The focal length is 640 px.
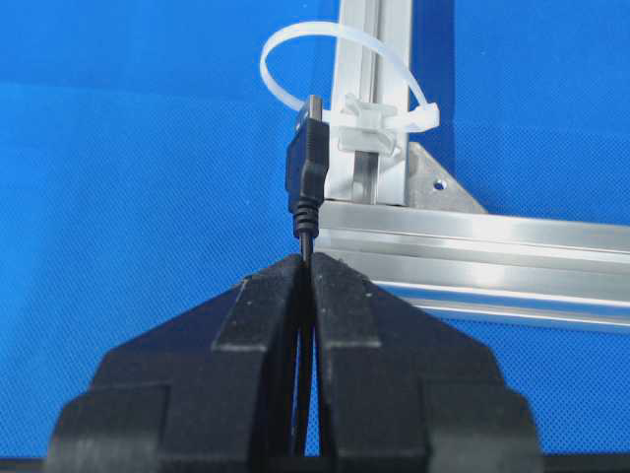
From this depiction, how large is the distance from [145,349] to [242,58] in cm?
22.5

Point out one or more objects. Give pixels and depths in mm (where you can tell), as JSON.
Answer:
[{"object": "wire", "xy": [306, 242]}, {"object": "silver frame bar", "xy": [369, 88], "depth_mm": 242}]

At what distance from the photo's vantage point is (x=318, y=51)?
0.939 ft

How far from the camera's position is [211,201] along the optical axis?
0.253m

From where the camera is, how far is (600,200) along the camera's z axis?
0.834ft

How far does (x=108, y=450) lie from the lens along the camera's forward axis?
6.4 centimetres

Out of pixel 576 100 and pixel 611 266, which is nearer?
pixel 611 266

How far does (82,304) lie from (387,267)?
113mm

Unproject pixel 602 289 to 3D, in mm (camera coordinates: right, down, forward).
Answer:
(95, 14, 209)

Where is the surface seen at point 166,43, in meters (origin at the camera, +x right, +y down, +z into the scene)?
(-0.065, -0.091, 0.288)

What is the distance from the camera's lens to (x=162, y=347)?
0.083m

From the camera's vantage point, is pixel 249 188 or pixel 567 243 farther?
pixel 249 188

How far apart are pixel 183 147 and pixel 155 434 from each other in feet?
0.691

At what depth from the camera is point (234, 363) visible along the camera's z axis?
0.078 m

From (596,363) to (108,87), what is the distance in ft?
0.734

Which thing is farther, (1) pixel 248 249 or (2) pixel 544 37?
(2) pixel 544 37

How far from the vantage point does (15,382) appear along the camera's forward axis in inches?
8.74

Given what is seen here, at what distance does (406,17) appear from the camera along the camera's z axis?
0.260 meters
